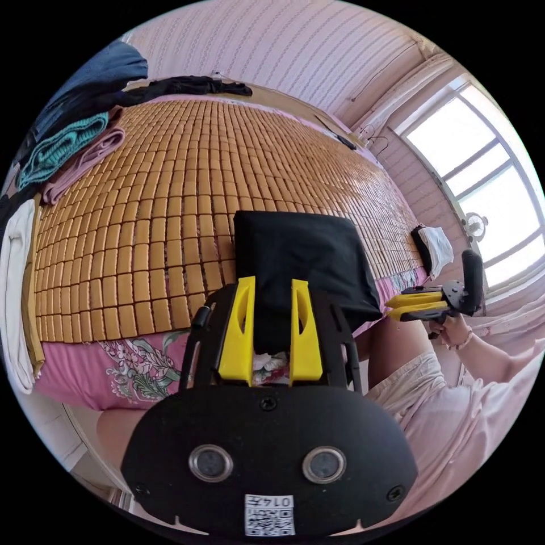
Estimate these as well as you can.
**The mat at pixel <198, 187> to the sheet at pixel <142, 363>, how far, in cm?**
28.6

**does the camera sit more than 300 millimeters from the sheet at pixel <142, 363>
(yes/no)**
no

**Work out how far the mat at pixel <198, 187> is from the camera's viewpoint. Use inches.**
9.4

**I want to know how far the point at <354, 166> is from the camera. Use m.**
0.641

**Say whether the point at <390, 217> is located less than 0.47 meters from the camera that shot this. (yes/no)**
no

